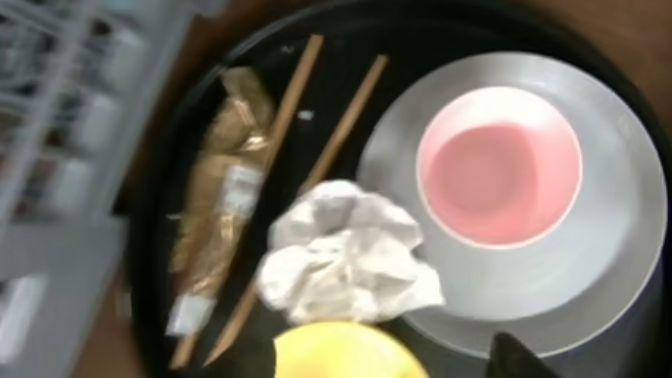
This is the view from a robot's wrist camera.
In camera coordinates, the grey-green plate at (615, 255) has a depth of 0.286m.
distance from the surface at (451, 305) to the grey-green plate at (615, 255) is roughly 0.108m
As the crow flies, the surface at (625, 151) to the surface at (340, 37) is 0.197m.
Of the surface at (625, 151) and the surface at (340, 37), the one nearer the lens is the surface at (625, 151).
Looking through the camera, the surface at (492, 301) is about 0.298m away.
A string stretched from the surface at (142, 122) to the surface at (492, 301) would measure 0.250m.
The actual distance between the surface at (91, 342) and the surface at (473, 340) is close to 0.263m.
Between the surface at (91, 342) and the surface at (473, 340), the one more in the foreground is the surface at (473, 340).
